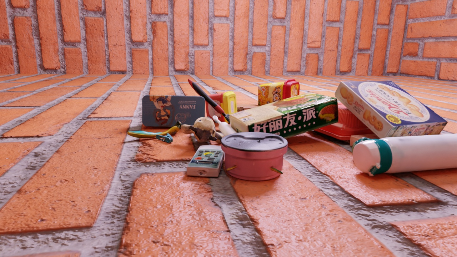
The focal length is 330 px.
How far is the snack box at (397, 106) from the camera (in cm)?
77.1
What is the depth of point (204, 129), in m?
0.73
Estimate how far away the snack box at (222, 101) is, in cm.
97.8
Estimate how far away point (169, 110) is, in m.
0.87
